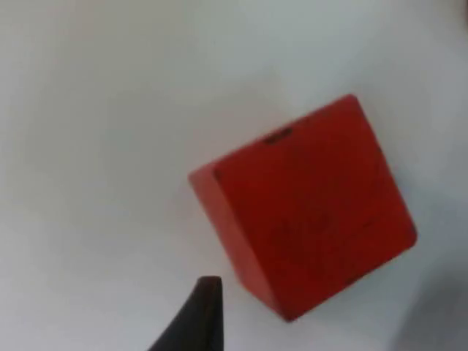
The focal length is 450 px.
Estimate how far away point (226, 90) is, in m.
0.175
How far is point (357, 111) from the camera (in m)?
0.137
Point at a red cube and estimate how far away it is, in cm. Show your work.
Position in the image: (304, 206)
Opposite edges: (270, 134), (347, 285)
Size in pixels = sqrt((347 - 270)^2 + (285 - 134)^2) = 169 px
Real size ≈ 5.0 cm
Depth = focal length * real size / size in pixels = 450 * 5.0 / 169 = 13.3 cm
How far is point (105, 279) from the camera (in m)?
0.161
